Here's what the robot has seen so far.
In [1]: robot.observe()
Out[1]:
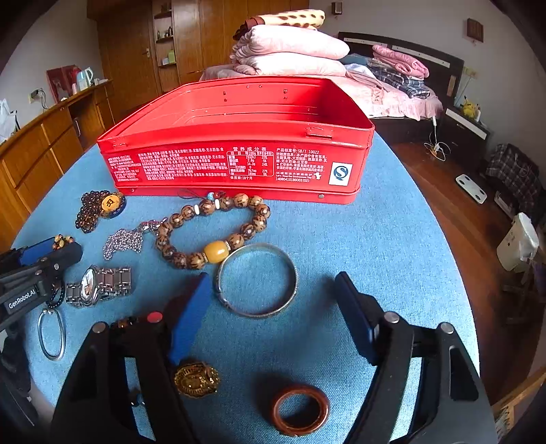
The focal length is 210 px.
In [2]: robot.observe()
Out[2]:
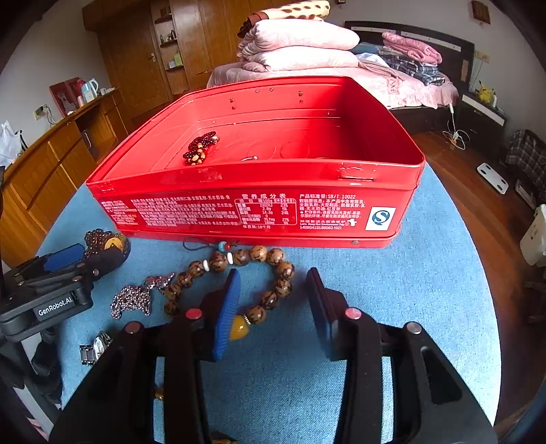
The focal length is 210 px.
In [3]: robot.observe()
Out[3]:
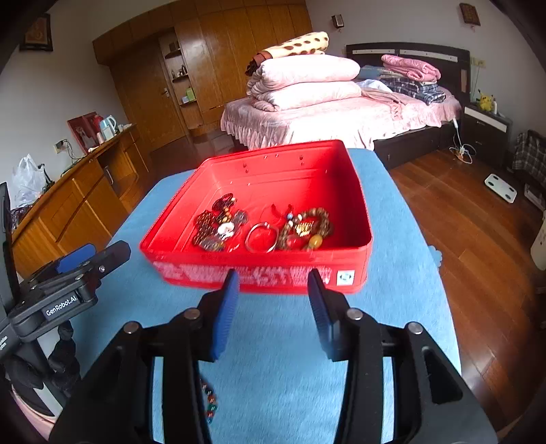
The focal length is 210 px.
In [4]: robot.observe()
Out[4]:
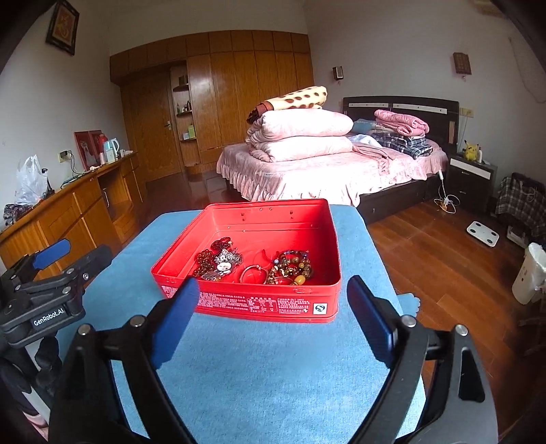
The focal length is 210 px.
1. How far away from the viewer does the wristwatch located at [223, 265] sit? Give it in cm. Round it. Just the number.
34
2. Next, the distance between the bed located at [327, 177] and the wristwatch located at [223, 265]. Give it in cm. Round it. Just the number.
89
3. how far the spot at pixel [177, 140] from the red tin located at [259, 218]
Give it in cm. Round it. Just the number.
363
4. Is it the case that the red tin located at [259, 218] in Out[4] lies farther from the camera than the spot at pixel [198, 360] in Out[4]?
Yes
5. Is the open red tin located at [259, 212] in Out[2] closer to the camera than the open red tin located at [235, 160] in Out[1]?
Yes
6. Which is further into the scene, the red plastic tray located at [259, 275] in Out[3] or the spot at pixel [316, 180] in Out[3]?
spot at pixel [316, 180] in Out[3]
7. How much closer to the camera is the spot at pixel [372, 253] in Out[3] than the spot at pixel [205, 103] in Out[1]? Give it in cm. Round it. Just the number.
9
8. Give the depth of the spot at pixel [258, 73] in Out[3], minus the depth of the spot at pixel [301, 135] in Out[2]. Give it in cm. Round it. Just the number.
71
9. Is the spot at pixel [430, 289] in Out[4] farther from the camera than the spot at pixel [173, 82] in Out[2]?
No
